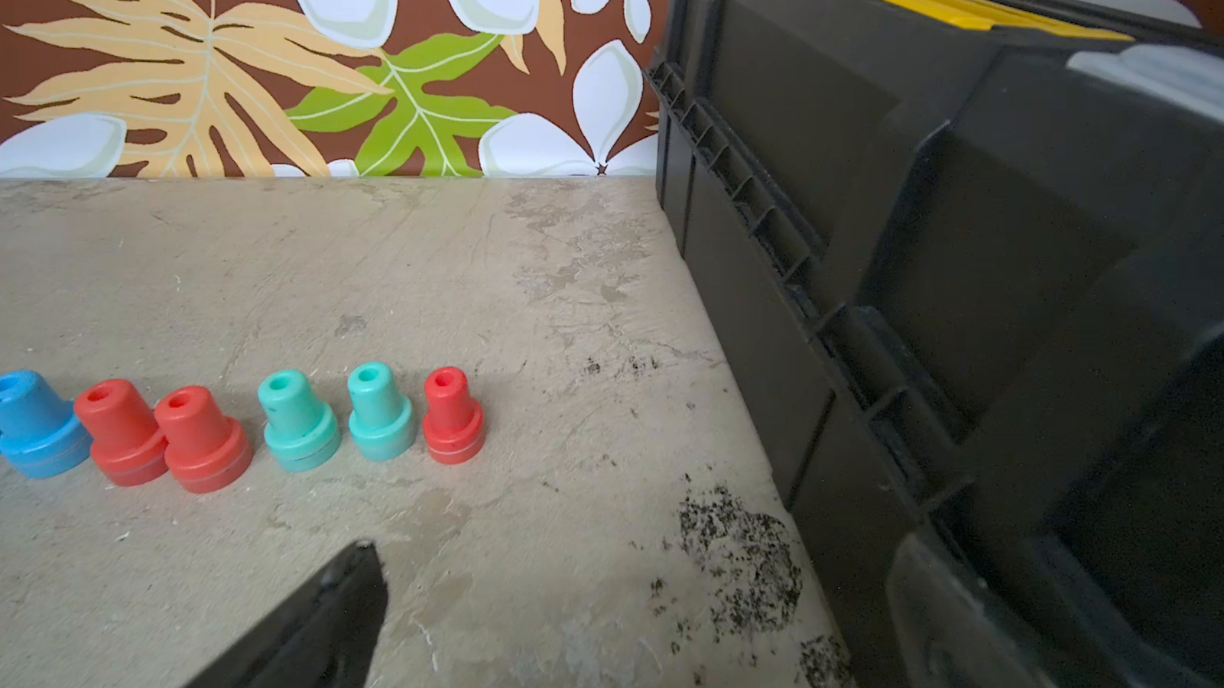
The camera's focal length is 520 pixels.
Left/right direction to push the black toolbox located at (1032, 282) to the small red plastic stamp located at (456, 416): left.
Vertical direction in the photo, the black toolbox located at (1032, 282) to the small red plastic stamp: down.
With the black toolbox located at (1032, 282) as reference, camera depth of the small red plastic stamp: farther.
